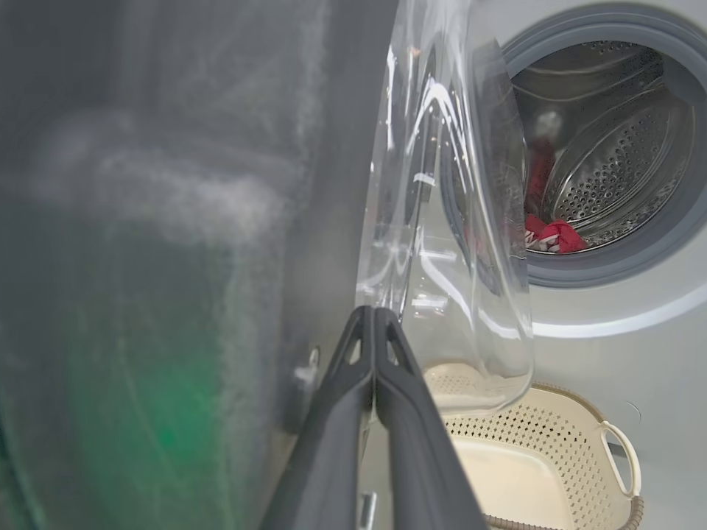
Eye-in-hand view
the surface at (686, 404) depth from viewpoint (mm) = 466
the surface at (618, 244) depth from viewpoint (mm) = 439
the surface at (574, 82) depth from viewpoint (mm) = 593
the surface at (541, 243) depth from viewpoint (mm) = 503
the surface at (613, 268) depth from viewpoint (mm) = 426
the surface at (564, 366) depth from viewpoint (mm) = 502
